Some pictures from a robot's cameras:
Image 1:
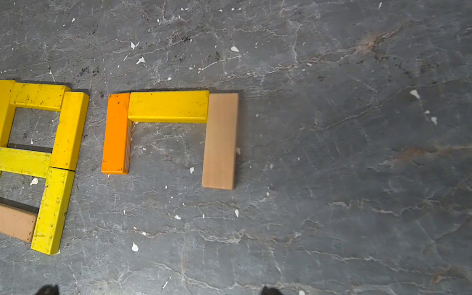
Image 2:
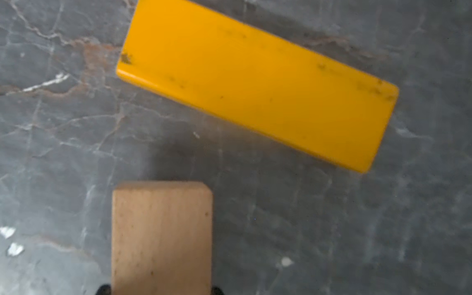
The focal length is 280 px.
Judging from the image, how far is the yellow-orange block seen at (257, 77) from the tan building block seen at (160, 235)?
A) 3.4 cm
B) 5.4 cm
B
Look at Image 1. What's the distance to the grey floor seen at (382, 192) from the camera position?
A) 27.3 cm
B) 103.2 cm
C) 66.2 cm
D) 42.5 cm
A
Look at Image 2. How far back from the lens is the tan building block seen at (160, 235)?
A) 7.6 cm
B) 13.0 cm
A
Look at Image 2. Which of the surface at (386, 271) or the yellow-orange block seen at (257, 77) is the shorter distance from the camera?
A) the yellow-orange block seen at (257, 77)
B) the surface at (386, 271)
A
